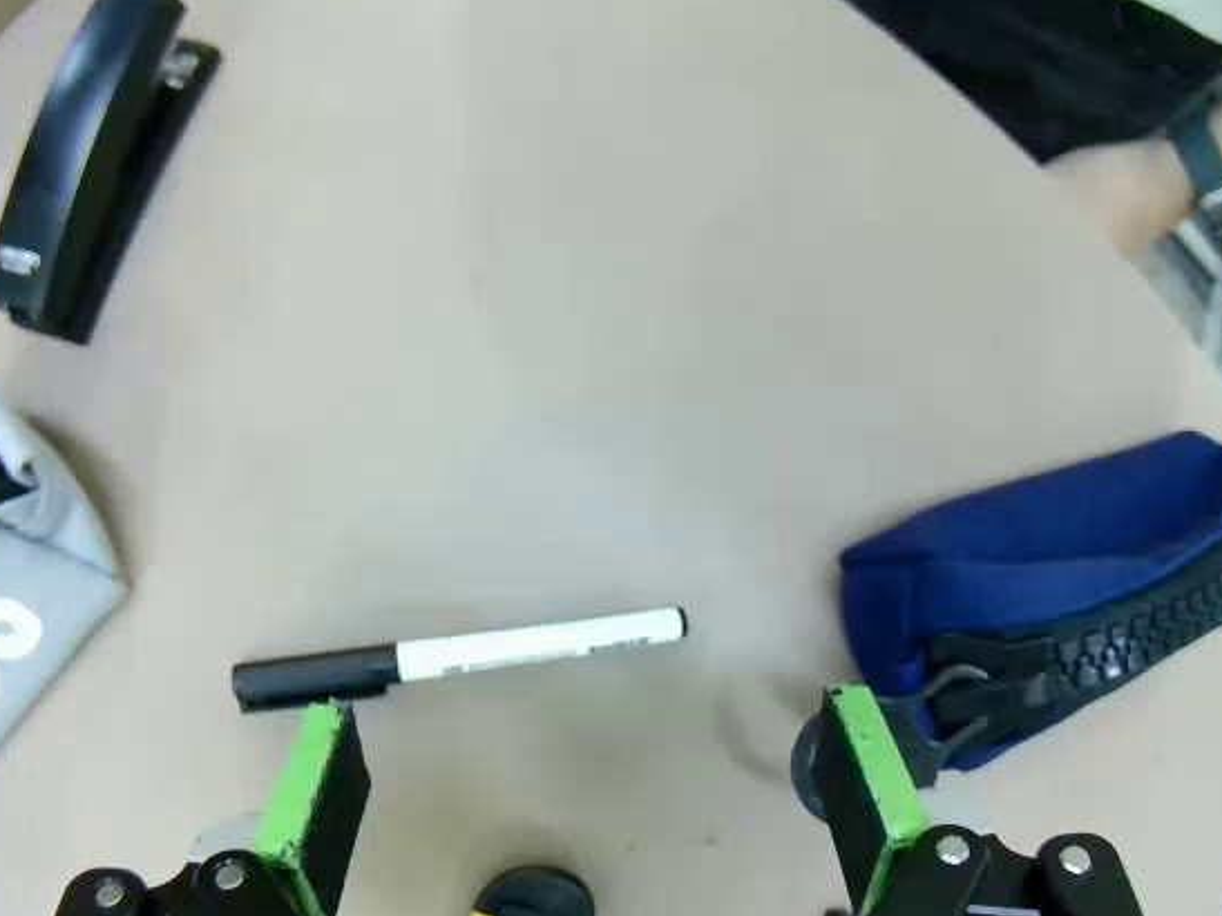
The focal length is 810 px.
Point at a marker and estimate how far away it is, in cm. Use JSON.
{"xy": [340, 673], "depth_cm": 22.8}
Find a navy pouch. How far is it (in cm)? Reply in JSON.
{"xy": [1048, 584], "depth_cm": 18.0}
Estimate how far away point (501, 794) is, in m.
0.241
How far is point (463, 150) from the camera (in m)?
0.259
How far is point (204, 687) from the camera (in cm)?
23.3
